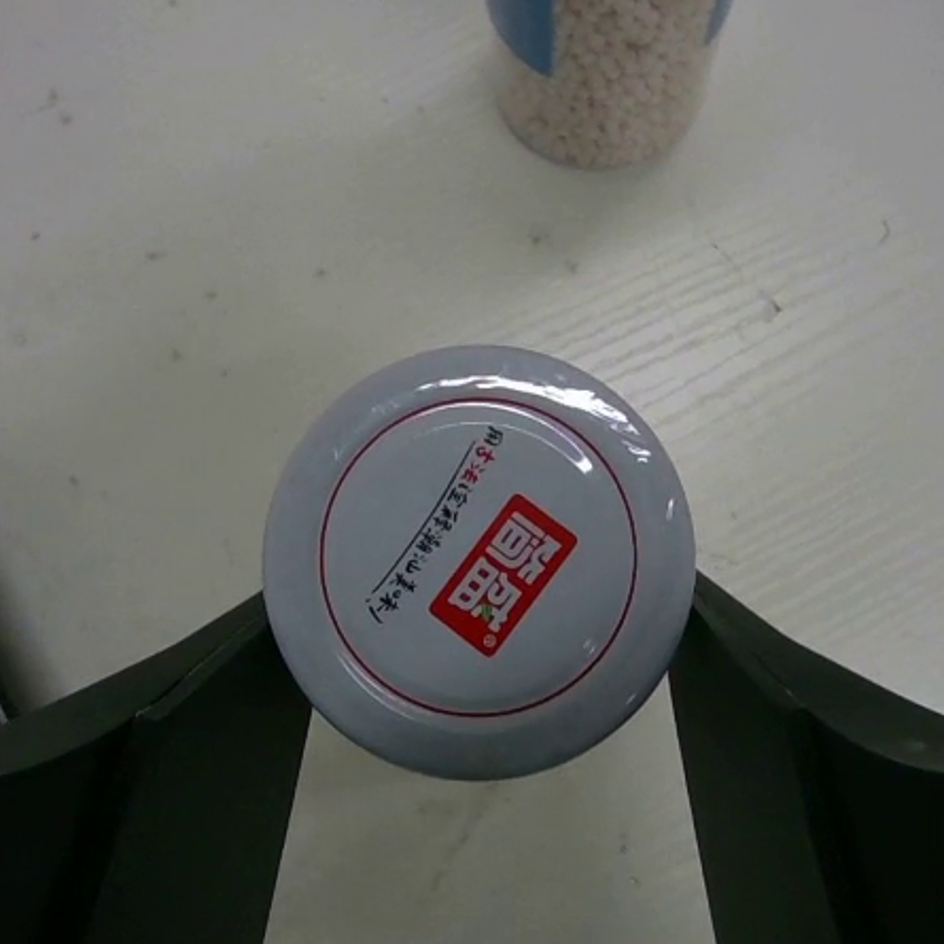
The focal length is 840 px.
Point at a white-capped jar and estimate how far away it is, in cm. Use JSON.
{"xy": [607, 45], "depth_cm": 17.9}
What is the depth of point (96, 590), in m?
0.22
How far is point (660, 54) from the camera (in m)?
0.18
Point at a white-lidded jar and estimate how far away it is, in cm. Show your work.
Pixel: (480, 537)
Edge pixels: (478, 348), (478, 777)
Apparent size = 777 − 348 = 429 px
True size ≈ 5.9 cm
Depth = focal length × true size ÷ apparent size = 840 × 5.9 ÷ 429 = 11.6 cm
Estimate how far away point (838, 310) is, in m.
0.23
